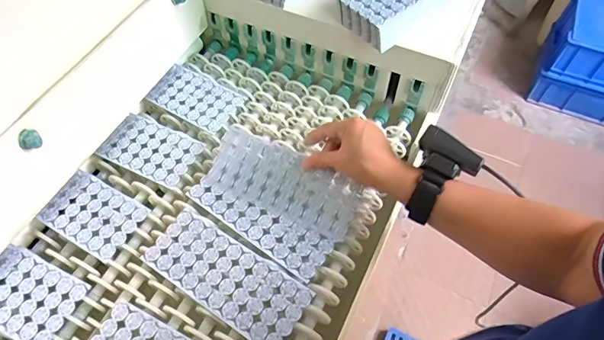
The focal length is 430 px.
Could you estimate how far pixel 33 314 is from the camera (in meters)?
0.48

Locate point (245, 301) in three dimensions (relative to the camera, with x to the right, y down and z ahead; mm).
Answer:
(-64, 150, 488)

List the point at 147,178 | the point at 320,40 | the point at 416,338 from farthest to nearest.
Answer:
the point at 416,338 → the point at 320,40 → the point at 147,178

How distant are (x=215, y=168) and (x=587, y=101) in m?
1.65

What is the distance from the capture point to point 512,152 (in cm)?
183.2

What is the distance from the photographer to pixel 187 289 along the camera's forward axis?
0.50 metres

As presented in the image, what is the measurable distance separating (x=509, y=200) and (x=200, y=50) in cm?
57.2

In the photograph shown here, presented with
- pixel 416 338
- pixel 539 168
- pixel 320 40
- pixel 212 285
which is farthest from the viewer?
pixel 539 168

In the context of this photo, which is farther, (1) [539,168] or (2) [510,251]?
(1) [539,168]

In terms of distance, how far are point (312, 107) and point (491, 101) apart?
1410 mm

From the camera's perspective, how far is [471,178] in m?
0.48

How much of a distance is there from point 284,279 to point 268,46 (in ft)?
1.29

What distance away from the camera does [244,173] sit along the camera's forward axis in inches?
22.42

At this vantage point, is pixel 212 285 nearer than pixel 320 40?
Yes

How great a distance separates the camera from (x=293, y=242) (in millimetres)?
529

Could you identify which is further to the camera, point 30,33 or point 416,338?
point 416,338

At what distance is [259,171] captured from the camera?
56.4 cm

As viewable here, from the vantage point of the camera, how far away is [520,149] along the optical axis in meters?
1.82

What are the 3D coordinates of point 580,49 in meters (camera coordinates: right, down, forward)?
(0.989, -0.429, 1.515)

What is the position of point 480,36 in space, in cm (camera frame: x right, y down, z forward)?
(84.0, -62.5, 200.6)

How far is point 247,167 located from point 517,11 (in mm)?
2041

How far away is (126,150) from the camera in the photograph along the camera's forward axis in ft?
2.00

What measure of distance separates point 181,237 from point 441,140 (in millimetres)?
331
